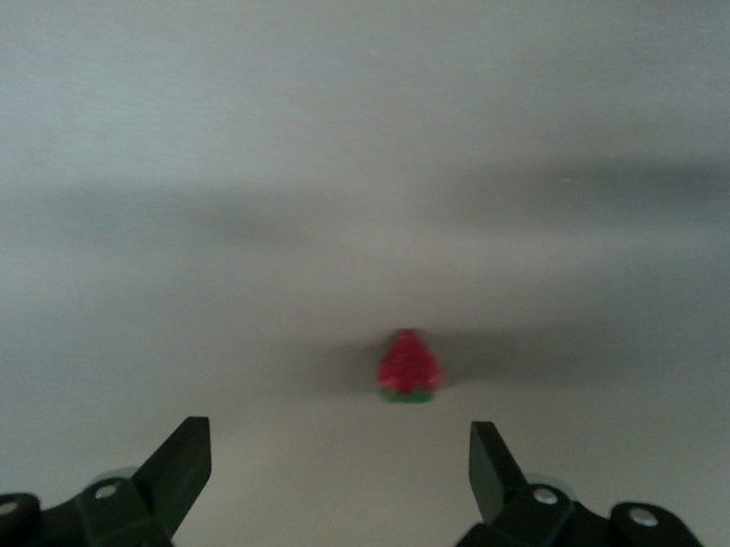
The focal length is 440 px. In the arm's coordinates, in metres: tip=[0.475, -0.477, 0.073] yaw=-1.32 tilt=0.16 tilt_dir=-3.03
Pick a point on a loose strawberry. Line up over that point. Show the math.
Loose strawberry: pixel (410, 367)
Going straight down, the gripper lands at: (352, 357)
Offset right in the picture: about 0.030 m
Offset up in the picture: about 0.001 m
Picture right, in the arm's axes = (cos(yaw), sin(yaw)) = (cos(-1.32), sin(-1.32)) = (0.248, -0.969)
Picture up, in the arm's axes = (-sin(yaw), cos(yaw)) = (0.969, 0.248)
Move = offset right * picture right + offset up * picture up = 0.030 * (0.248, -0.969) + 0.001 * (0.969, 0.248) = (0.008, -0.029) m
Target = tip + move = (0.475, -0.477) + (0.008, -0.029) = (0.483, -0.506) m
Length of the move = sqrt(0.008^2 + (-0.029)^2) = 0.030 m
Lined up to begin with (within 0.02 m)? 0.030 >= 0.02, so no
